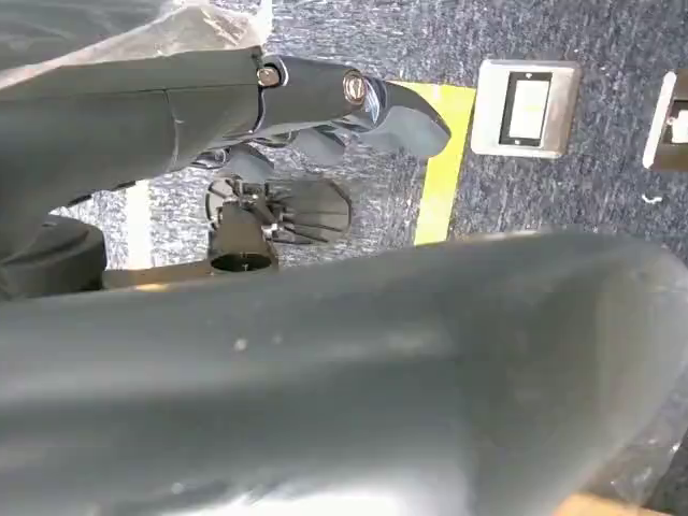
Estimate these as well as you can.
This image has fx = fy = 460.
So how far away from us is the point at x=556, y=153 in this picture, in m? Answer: approximately 0.624 m
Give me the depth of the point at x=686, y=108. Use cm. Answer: approximately 57.8 cm
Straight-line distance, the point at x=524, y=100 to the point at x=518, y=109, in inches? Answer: approximately 0.5 in
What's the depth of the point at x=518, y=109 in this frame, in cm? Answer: approximately 61.7 cm
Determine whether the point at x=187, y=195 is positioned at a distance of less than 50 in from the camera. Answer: yep
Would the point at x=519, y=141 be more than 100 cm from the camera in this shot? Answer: nope
